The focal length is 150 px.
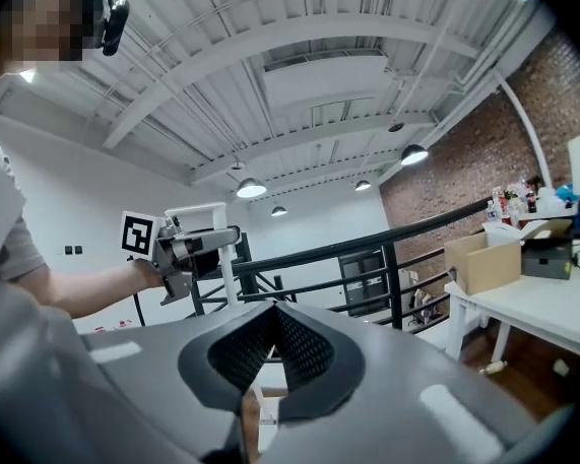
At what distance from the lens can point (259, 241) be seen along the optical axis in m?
6.05

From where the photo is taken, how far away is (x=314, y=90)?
55.29 inches

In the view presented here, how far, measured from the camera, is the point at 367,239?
0.89 m

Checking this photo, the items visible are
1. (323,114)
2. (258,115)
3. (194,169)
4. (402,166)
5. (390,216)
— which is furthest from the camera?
(390,216)

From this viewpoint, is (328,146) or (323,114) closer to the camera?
(323,114)

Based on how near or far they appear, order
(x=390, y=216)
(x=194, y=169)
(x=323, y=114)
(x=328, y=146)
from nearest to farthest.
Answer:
1. (x=323, y=114)
2. (x=194, y=169)
3. (x=328, y=146)
4. (x=390, y=216)

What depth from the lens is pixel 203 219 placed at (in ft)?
10.30

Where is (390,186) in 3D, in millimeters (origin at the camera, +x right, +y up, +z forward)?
(3774, 1663, 5079)

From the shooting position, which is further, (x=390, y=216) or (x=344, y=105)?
(x=390, y=216)

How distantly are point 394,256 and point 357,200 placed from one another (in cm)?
543.4

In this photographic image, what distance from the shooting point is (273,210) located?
16.201 feet

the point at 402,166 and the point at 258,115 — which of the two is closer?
the point at 258,115

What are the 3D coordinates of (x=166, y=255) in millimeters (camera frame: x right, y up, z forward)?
(-186, -37, 189)

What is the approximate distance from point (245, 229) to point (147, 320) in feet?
13.63

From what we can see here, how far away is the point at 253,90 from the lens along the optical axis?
1501 mm

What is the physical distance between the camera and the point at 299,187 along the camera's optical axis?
5.82 meters

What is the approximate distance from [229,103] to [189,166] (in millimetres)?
1722

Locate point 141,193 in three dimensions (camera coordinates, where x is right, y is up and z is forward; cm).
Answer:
(-222.0, 56.6, 167.0)

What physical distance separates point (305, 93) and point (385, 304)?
26.549 feet

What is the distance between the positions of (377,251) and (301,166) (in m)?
4.67

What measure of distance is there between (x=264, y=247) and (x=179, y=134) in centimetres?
479.3

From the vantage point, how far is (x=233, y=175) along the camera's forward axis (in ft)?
11.98

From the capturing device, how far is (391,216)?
5497 mm
